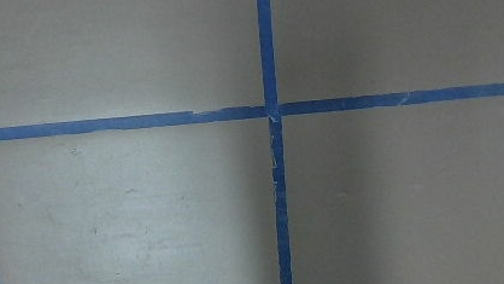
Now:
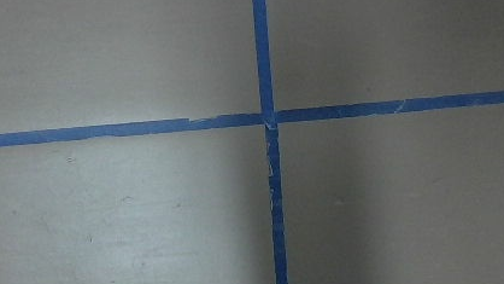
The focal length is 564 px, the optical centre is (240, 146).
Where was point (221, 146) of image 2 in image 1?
[225, 139]
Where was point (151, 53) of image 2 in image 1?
[155, 46]
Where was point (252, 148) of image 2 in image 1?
[256, 140]
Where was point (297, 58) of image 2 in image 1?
[300, 51]
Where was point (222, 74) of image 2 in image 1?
[226, 67]
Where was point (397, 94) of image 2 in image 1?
[401, 87]
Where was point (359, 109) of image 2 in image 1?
[363, 101]
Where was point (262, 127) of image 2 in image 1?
[266, 120]
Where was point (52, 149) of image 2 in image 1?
[57, 142]
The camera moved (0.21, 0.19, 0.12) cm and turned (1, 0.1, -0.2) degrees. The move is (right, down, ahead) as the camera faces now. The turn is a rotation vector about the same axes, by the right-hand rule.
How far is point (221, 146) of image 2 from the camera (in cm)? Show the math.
Match in image 1: (225, 139)
Lens distortion: small
Without the rotation = (225, 139) rotated by (-1, -0.1, 0.2) degrees = (224, 149)
Disparity in x = 224 - 221 = 3 px, too small to triangulate
Depth ~ 44.9 cm
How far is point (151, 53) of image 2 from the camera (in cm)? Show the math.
Match in image 1: (155, 46)
Lens distortion: small
Without the rotation = (155, 46) rotated by (-1, -0.1, 0.2) degrees = (155, 56)
Disparity in x = 155 - 151 = 4 px, too small to triangulate
Depth ~ 43.3 cm
